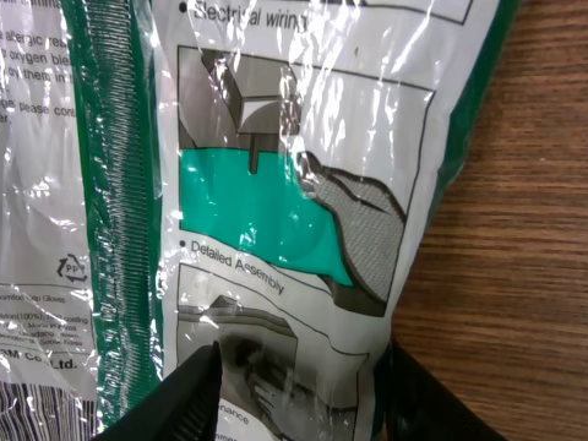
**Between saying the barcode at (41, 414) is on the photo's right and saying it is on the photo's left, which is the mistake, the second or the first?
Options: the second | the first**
the first

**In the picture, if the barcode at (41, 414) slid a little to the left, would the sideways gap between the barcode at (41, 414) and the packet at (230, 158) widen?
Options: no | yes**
yes

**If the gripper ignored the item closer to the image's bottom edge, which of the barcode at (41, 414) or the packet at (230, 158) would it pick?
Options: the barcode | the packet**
the packet

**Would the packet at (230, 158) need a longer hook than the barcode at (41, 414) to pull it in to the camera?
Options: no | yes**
no

